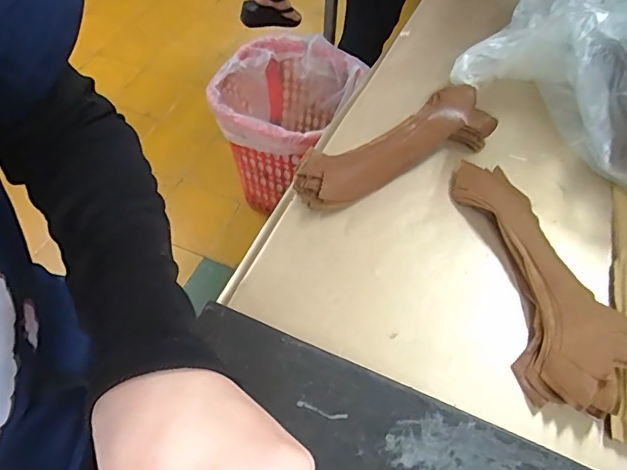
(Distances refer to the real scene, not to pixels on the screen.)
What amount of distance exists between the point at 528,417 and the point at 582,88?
271mm

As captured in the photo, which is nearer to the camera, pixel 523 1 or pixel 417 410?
pixel 417 410

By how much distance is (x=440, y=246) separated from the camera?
0.422 meters

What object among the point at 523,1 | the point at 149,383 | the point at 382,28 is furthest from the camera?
the point at 382,28

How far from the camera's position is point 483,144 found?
0.481 m

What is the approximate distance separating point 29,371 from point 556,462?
321mm

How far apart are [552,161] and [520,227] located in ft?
0.338

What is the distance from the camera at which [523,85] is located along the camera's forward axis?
1.624 feet

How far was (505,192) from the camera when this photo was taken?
43.9 centimetres

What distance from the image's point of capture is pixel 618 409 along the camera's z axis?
1.088 feet

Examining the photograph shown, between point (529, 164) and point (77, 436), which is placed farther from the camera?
point (529, 164)

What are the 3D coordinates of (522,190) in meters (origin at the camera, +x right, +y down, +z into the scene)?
(0.197, -0.042, 0.460)

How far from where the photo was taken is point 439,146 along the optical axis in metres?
0.477

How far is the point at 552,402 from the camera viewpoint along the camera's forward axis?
1.107 feet

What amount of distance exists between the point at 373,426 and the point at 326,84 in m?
0.976

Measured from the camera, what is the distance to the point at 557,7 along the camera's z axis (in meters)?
0.431

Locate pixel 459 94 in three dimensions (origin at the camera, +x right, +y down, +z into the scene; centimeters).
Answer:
(14.7, -14.1, 49.1)

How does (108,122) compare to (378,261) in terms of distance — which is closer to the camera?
(108,122)

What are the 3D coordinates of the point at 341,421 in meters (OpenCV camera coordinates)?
(0.018, 0.119, 0.313)

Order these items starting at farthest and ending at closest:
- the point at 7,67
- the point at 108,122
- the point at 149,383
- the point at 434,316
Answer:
the point at 434,316 > the point at 108,122 > the point at 7,67 > the point at 149,383

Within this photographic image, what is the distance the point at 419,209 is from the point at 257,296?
0.167 m

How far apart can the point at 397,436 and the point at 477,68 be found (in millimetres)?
380

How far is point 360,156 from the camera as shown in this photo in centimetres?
44.8
